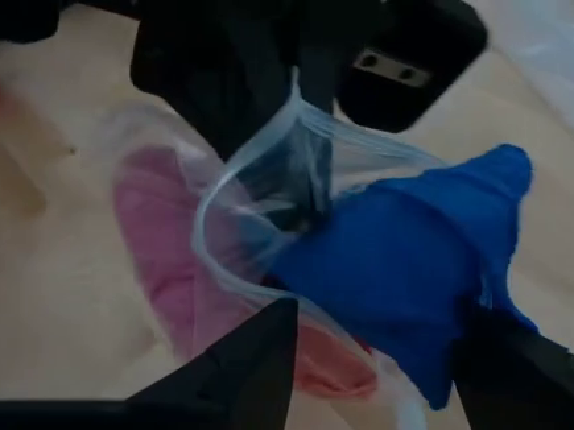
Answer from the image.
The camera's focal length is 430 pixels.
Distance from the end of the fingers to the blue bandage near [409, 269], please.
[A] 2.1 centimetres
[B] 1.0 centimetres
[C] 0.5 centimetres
A
